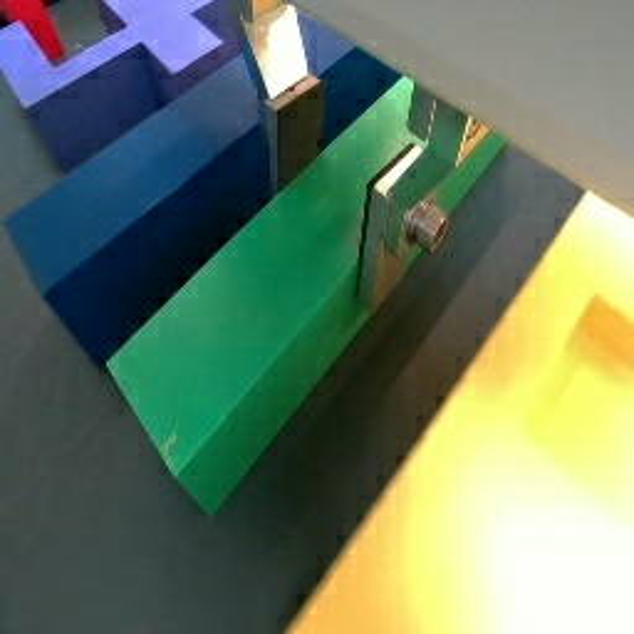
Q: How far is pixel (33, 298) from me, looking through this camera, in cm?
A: approx. 17.2 centimeters
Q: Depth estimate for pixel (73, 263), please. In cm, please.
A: approx. 13.1 centimeters
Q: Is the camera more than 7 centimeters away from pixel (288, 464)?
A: yes
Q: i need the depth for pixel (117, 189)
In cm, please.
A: approx. 14.5 centimeters
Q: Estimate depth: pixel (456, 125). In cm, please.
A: approx. 9.1 centimeters
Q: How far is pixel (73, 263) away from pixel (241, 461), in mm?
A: approx. 76 millimeters
